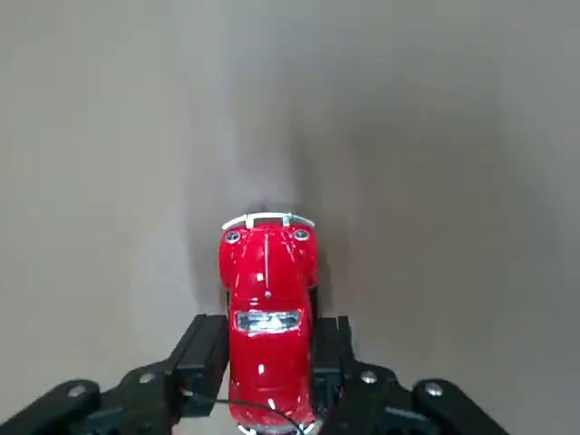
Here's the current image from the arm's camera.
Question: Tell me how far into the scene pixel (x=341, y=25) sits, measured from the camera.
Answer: 0.166 meters

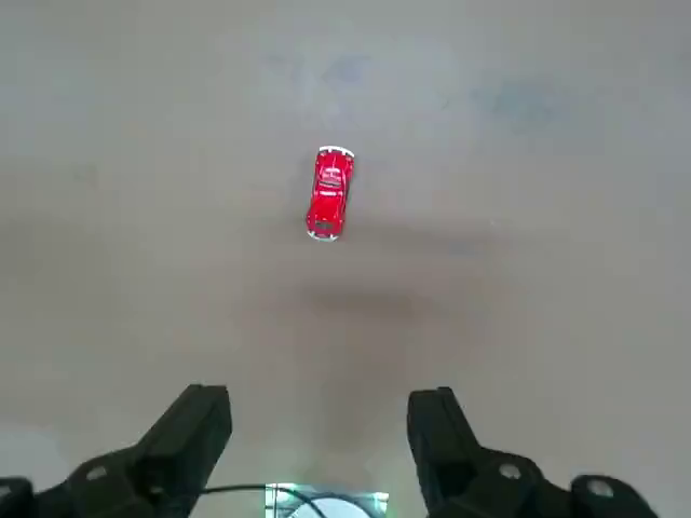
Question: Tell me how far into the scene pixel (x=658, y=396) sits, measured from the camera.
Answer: 0.586 meters

